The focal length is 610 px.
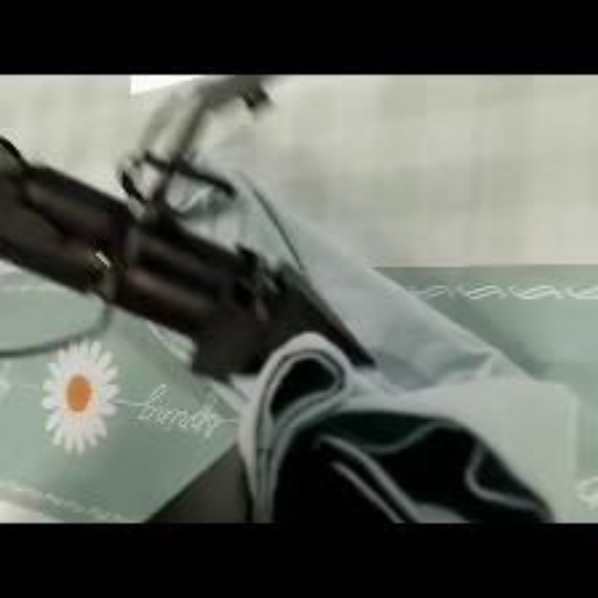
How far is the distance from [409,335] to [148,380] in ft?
0.892

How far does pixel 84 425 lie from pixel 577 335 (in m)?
0.466

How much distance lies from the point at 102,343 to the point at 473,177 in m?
0.393

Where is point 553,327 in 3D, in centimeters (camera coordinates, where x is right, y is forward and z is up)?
(18.9, 39.3, 0.3)

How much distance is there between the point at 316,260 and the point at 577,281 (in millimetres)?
193

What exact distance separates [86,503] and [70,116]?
0.443m

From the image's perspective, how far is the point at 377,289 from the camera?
0.466m

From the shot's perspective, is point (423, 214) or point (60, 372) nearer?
point (423, 214)

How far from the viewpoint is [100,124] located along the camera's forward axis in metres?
0.688

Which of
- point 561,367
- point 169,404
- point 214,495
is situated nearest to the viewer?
point 214,495

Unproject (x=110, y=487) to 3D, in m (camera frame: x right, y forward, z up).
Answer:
(-0.148, 0.608, -0.154)

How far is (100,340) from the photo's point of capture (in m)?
0.641

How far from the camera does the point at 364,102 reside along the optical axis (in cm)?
49.7

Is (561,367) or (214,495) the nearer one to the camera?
(214,495)

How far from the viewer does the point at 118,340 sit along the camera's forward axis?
627 mm

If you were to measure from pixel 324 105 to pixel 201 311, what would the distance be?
0.262 metres

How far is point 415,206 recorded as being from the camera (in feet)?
1.512

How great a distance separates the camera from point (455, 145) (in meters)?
0.450

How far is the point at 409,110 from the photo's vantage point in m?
0.473

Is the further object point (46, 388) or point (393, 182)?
point (46, 388)

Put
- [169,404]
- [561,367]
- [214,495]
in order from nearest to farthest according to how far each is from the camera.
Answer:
[214,495] < [561,367] < [169,404]

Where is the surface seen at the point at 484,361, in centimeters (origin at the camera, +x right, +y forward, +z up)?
(15.1, 41.2, -2.0)

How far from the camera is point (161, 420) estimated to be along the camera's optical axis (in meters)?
0.583
